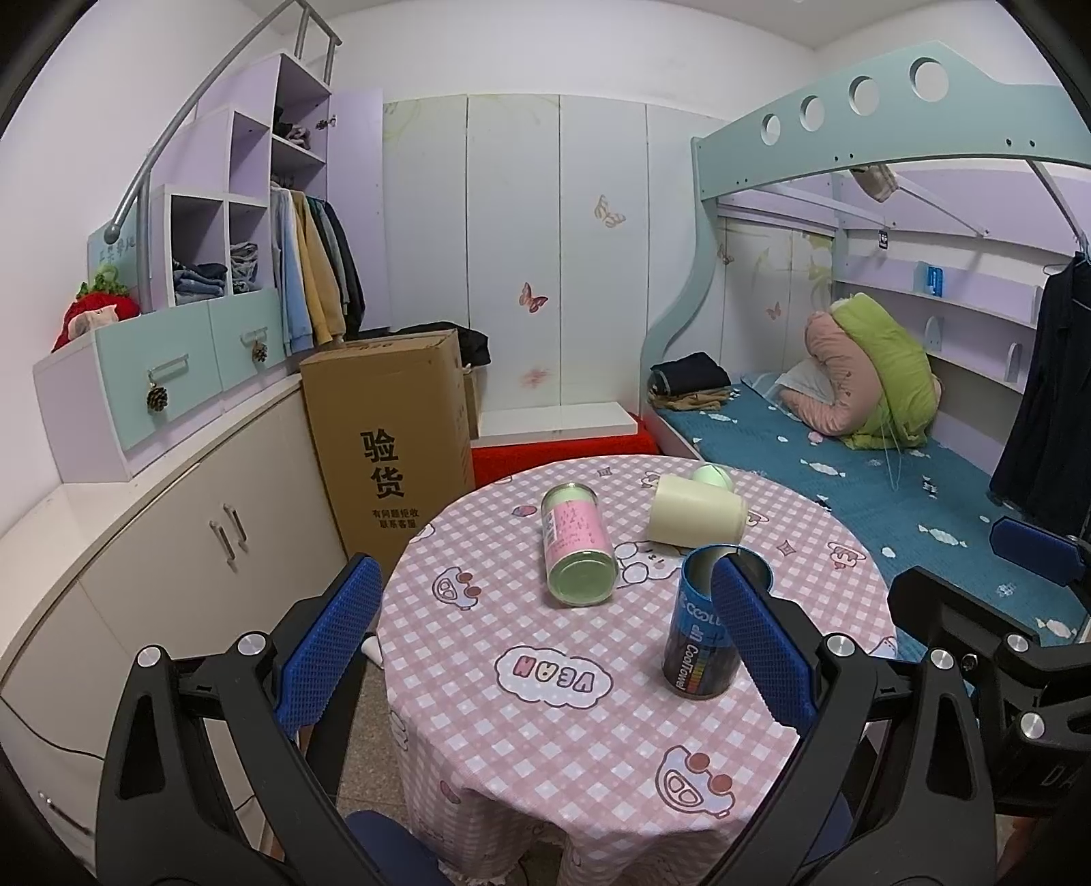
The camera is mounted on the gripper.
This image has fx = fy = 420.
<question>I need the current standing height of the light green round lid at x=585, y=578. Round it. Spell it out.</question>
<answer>six centimetres</answer>
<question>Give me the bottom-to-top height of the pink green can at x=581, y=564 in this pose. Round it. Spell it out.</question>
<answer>seven centimetres</answer>
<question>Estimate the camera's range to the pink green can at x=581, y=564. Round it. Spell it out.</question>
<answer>thirty-six centimetres</answer>
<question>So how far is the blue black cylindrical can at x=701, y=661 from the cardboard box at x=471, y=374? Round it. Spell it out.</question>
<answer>one hundred forty-two centimetres</answer>
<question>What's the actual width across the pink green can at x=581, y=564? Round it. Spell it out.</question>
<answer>six centimetres</answer>
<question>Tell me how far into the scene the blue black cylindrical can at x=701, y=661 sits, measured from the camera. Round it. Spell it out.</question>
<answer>twenty-five centimetres</answer>
